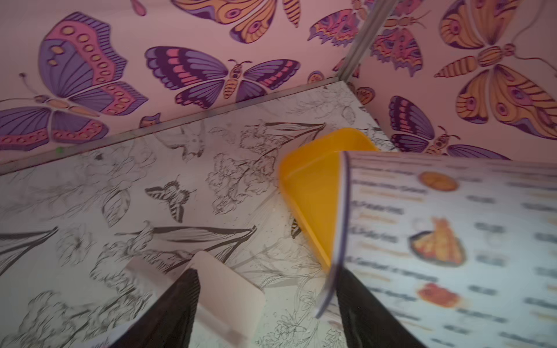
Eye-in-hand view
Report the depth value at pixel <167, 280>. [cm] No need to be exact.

33 cm

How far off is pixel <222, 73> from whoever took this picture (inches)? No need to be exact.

18 in

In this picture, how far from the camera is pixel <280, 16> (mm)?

407 mm

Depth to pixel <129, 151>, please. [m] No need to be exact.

0.41 m

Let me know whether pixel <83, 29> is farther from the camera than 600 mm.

no

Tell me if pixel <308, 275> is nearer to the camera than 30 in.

yes

